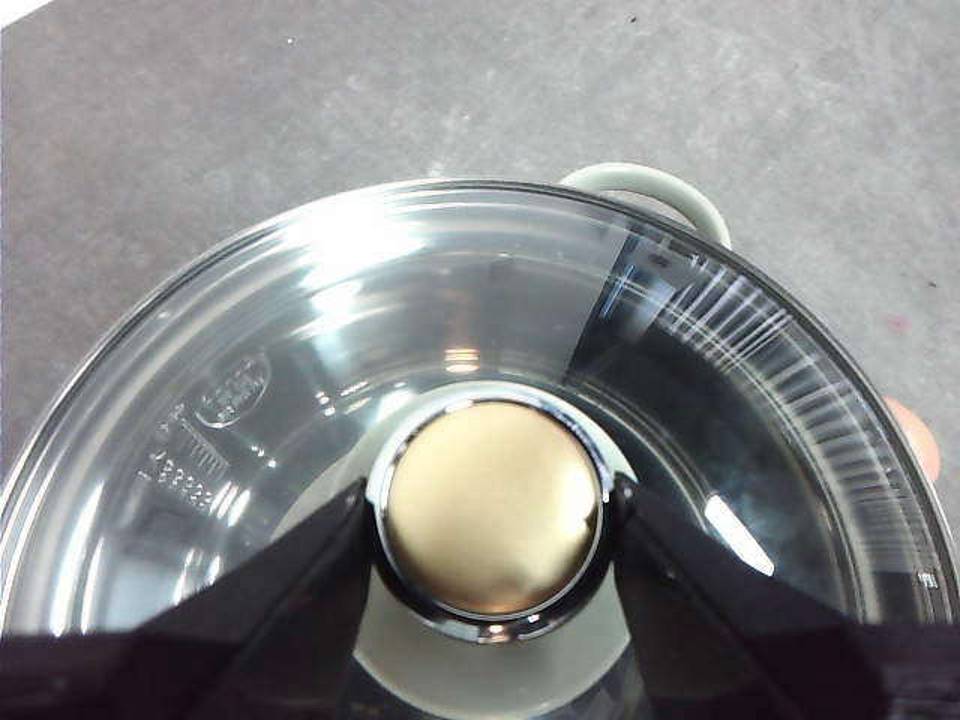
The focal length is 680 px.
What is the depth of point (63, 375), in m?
0.34
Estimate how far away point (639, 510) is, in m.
0.11
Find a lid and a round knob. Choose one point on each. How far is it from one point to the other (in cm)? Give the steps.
Lid: at (531, 315), depth ≈ 24.3 cm
Round knob: at (495, 486), depth ≈ 11.3 cm
Offset in the image plane ≈ 4.0 cm
Depth offset = 24.3 − 11.3 = 13.0 cm
Total distance = √(offset in the image plane² + depth offset²) = √(4.0² + 13.0²) = 13.6 cm
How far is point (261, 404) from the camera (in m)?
0.23
